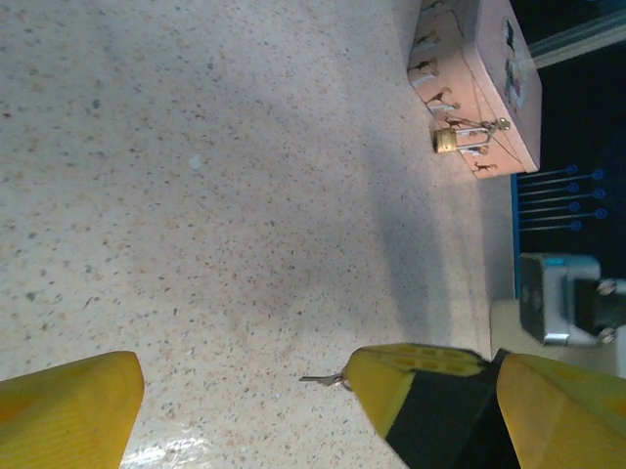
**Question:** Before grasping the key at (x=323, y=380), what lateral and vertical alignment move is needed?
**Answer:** Right 4 mm / down 170 mm.

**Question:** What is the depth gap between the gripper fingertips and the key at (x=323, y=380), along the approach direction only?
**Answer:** 151 mm.

